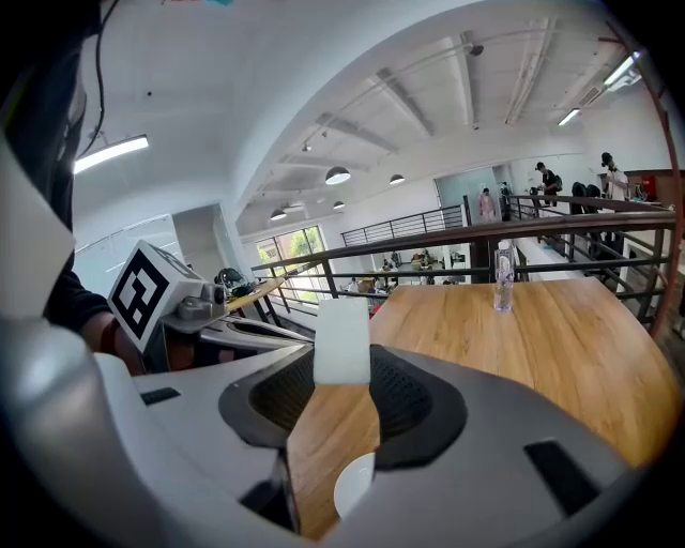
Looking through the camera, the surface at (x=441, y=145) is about 3.97 meters away.
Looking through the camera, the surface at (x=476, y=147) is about 3.36 meters away.
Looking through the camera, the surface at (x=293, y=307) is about 2.38 meters away.
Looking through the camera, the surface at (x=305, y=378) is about 0.08 meters away.
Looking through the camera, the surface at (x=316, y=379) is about 0.09 meters away.
